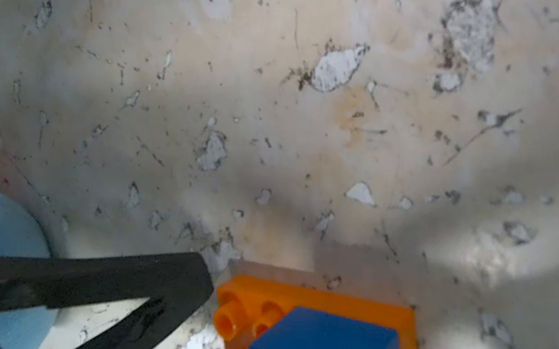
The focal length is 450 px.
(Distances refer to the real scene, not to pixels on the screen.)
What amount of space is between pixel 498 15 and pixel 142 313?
122mm

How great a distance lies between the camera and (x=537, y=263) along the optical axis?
90mm

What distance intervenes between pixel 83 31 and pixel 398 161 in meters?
0.130

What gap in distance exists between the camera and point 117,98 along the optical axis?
173 millimetres

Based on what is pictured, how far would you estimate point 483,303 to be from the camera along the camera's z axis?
10.0 centimetres

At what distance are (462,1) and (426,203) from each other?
4.3 centimetres

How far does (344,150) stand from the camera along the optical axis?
116 mm

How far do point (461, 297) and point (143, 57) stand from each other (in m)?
0.122

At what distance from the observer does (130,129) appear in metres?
0.172

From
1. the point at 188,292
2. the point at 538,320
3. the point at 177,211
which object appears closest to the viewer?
the point at 538,320

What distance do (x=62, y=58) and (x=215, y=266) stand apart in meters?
0.099

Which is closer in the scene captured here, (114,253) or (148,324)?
(148,324)

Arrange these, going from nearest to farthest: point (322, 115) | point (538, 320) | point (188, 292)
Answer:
point (538, 320)
point (322, 115)
point (188, 292)

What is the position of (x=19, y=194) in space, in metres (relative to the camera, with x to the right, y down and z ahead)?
(-0.119, 0.008, 0.240)

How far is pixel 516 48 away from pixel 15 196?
236mm

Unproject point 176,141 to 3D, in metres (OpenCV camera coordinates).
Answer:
(-0.032, -0.011, 0.158)

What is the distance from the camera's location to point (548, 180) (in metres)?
0.085

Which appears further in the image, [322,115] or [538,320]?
[322,115]

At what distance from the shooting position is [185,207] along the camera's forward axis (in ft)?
0.532

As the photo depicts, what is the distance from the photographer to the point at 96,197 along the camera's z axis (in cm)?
19.7

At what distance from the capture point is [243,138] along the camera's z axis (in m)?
0.138

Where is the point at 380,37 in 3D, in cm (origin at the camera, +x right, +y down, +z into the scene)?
(2.4, -3.0, 10.2)

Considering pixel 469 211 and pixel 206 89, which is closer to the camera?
pixel 469 211
